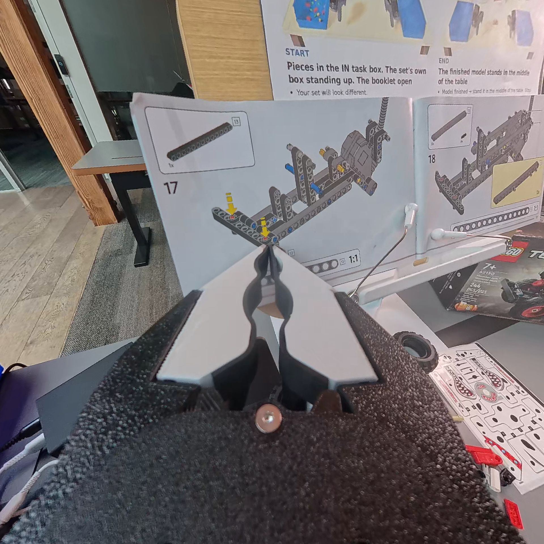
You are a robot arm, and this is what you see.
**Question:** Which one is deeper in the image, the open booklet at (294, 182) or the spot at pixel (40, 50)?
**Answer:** the spot at pixel (40, 50)

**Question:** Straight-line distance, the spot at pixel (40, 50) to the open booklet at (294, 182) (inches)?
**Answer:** 91.1 inches

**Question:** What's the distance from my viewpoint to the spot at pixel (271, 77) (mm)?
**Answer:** 135 millimeters

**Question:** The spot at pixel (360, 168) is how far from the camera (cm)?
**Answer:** 16.6 centimeters

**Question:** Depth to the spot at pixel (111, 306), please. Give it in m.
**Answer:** 1.289 meters

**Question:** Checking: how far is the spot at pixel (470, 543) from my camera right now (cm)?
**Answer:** 3.7 centimeters

